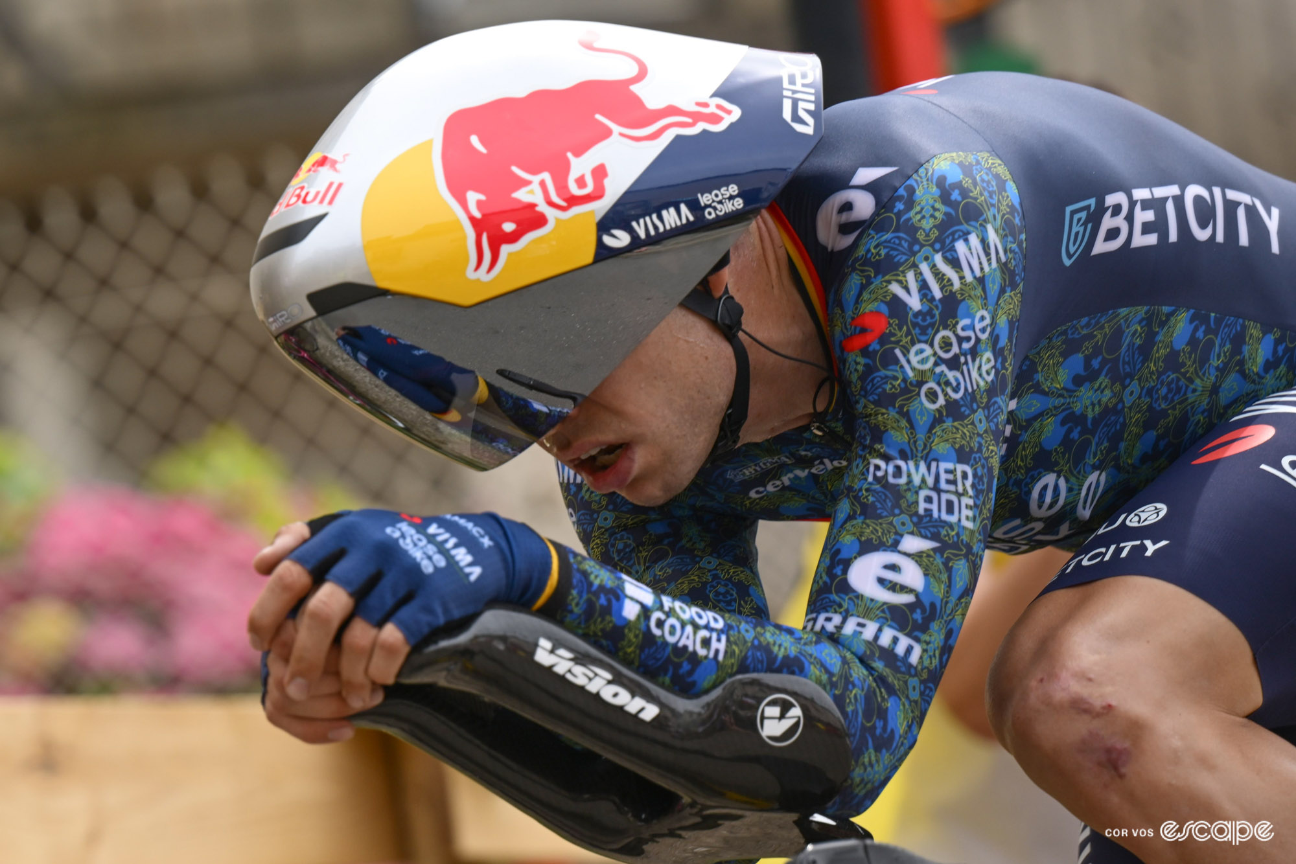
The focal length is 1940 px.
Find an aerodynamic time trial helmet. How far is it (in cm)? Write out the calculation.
Location: (520, 219)
Edges: (286, 351), (811, 56)
Apparent size = sqrt((811 - 286)**2 + (351 - 56)**2) = 602 px
Physical size ~ 36.4 cm
Distance from the camera = focal length * physical size / apparent size = 1940 * 36.4 / 602 = 117.3 cm
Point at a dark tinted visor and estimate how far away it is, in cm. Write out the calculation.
Location: (494, 346)
Edges: (330, 388), (746, 221)
Apparent size = sqrt((746 - 330)**2 + (388 - 221)**2) = 448 px
Physical size ~ 27.2 cm
Distance from the camera = focal length * physical size / apparent size = 1940 * 27.2 / 448 = 117.8 cm
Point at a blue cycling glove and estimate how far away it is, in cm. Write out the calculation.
Location: (430, 565)
Edges: (288, 557), (562, 570)
Apparent size = sqrt((562 - 288)**2 + (570 - 557)**2) = 274 px
Physical size ~ 14.3 cm
Distance from the camera = focal length * physical size / apparent size = 1940 * 14.3 / 274 = 101.2 cm
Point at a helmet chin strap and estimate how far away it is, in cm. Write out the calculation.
Location: (741, 374)
Edges: (718, 260), (736, 447)
Apparent size = sqrt((736 - 718)**2 + (447 - 260)**2) = 188 px
Physical size ~ 12.1 cm
Distance from the camera = focal length * physical size / apparent size = 1940 * 12.1 / 188 = 124.9 cm
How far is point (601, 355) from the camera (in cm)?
119.1
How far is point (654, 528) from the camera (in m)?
1.430
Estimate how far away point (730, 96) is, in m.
1.229
